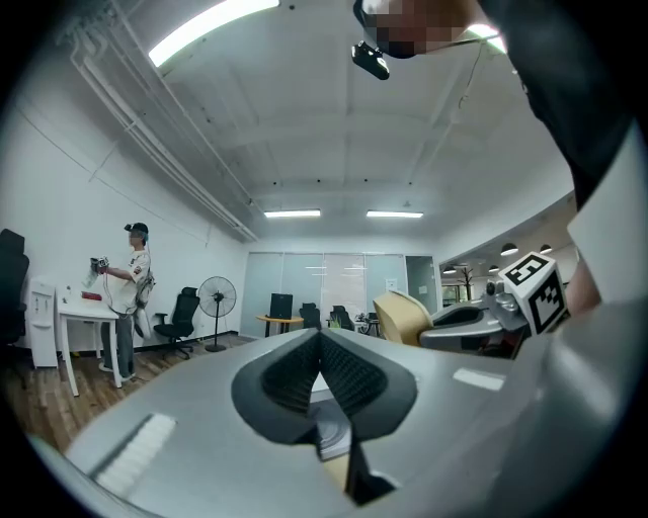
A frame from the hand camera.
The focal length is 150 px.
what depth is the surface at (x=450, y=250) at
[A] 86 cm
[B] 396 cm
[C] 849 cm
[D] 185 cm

[B]

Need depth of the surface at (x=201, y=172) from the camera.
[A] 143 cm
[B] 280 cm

[B]

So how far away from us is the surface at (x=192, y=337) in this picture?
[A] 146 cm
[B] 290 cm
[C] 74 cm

[B]

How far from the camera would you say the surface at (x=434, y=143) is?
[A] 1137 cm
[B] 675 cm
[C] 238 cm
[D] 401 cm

[C]

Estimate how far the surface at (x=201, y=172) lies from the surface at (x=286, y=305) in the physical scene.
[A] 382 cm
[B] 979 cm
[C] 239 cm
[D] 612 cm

[A]

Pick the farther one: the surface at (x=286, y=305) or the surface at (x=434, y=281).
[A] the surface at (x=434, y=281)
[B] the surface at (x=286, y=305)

[A]

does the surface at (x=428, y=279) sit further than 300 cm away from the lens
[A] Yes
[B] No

[A]

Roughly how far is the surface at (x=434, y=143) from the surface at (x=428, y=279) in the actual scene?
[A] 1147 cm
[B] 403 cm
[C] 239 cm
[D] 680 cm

[B]

